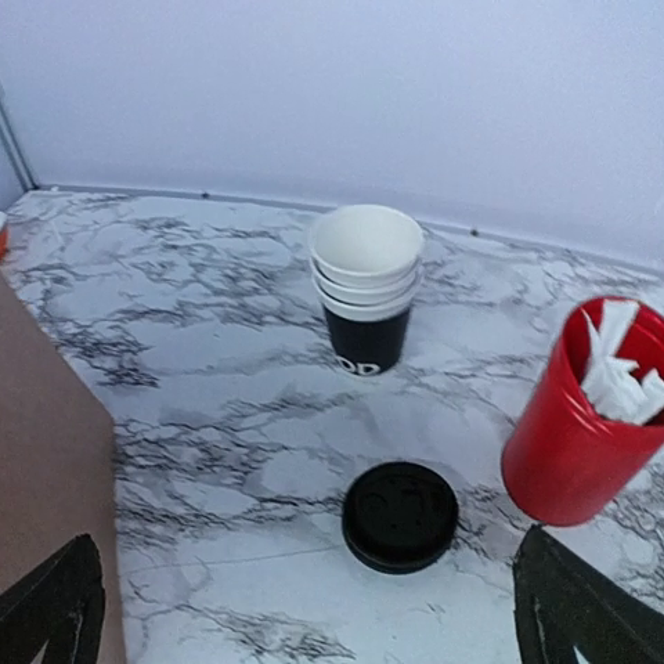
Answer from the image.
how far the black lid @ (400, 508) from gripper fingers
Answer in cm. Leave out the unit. 25.4
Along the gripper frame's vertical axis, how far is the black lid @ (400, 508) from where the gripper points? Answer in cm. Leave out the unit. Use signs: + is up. -17.2
